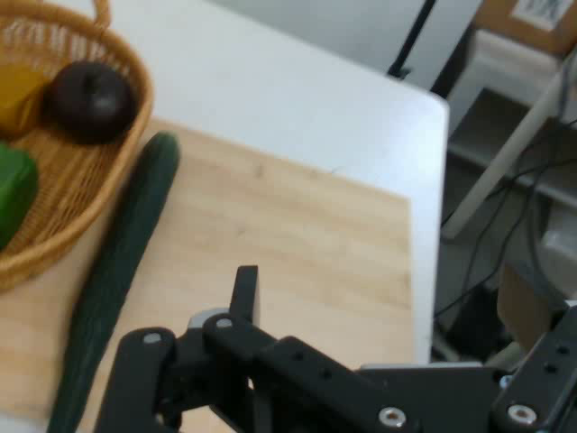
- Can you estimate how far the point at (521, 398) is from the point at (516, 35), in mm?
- 1810 millimetres.
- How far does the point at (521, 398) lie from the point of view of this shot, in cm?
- 9.9 centimetres.
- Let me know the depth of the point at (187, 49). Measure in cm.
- 74.3 centimetres.
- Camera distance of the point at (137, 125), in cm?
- 50.3 centimetres.
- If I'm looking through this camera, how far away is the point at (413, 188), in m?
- 0.697 metres.
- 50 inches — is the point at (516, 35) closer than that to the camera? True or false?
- False.
